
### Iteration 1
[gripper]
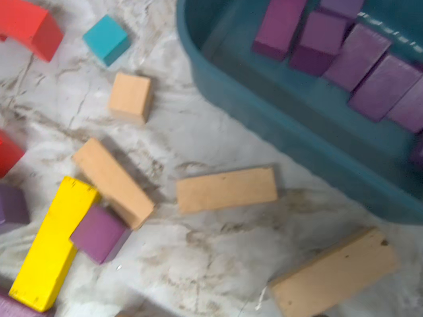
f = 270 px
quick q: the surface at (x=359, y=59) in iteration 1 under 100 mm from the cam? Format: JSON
{"result": false}

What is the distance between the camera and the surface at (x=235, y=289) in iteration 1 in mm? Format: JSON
{"result_mm": 199}


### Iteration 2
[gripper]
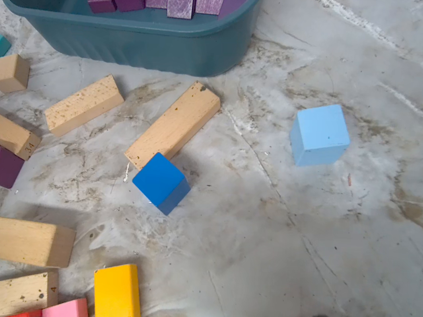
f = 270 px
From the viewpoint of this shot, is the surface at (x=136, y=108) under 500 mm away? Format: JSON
{"result": true}

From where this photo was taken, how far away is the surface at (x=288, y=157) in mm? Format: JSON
{"result_mm": 223}

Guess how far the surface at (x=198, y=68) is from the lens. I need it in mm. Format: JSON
{"result_mm": 240}


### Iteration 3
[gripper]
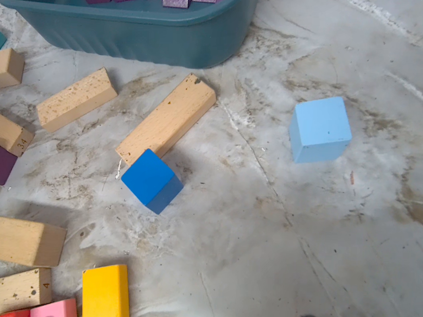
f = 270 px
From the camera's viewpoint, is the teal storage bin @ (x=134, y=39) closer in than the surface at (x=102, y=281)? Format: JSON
{"result": false}

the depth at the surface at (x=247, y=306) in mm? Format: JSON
{"result_mm": 174}

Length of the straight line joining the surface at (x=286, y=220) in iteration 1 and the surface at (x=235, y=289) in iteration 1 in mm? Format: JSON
{"result_mm": 64}

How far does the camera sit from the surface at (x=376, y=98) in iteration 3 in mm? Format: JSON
{"result_mm": 217}

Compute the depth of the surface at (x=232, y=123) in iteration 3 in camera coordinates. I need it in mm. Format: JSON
{"result_mm": 224}

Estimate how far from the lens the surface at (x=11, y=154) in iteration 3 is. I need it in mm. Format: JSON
{"result_mm": 232}

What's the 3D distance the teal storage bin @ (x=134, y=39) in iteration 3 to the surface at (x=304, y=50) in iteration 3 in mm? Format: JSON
{"result_mm": 141}

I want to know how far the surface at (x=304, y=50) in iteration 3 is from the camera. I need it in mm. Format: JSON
{"result_mm": 241}

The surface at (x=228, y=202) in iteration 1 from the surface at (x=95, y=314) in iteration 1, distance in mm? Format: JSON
{"result_mm": 129}

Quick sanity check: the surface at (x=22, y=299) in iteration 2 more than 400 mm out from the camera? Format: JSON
{"result": false}

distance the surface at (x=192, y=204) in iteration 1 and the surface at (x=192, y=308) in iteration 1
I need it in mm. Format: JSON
{"result_mm": 73}

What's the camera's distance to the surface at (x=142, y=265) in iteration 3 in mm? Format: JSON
{"result_mm": 190}

